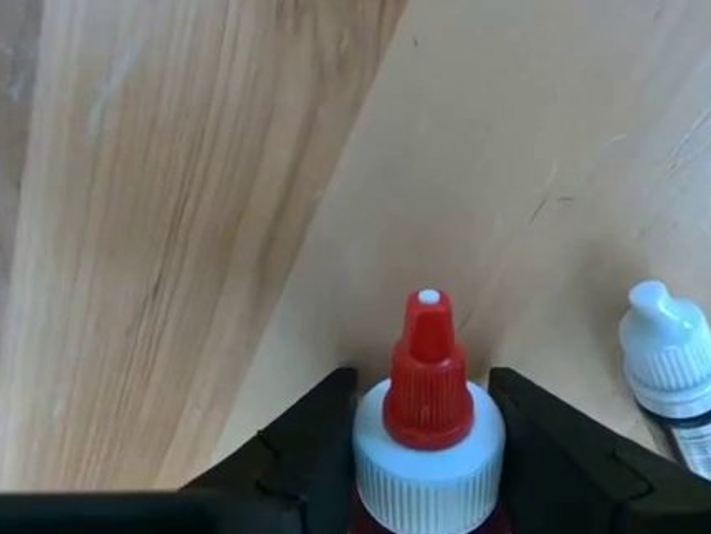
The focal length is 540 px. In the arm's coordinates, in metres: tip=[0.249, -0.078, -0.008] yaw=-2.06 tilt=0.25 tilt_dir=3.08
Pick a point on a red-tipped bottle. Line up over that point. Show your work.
Red-tipped bottle: pixel (425, 433)
Going straight down, the gripper lands at: (428, 395)
Gap right in the image ≈ -0.006 m
Gap up in the image ≈ 0.013 m, after correcting for the viewing angle (in raw pixels, the point is below the landing spot)
Image right, in the arm's axes = (cos(yaw), sin(yaw)) = (cos(-2.06), sin(-2.06)) = (-0.470, -0.883)
Image up, in the arm's axes = (-sin(yaw), cos(yaw)) = (0.883, -0.470)
Move = gap right × image right + gap up × image up = -0.006 × (-0.470, -0.883) + 0.013 × (0.883, -0.470) = (0.014, -0.001) m
Goal = tip + move = (0.249, -0.078) + (0.014, -0.001) = (0.263, -0.079) m
Length of the move = √(0.014² + (-0.001)²) = 0.014 m
Lined up to begin with (within 0.02 m)? 0.014 < 0.02, so yes
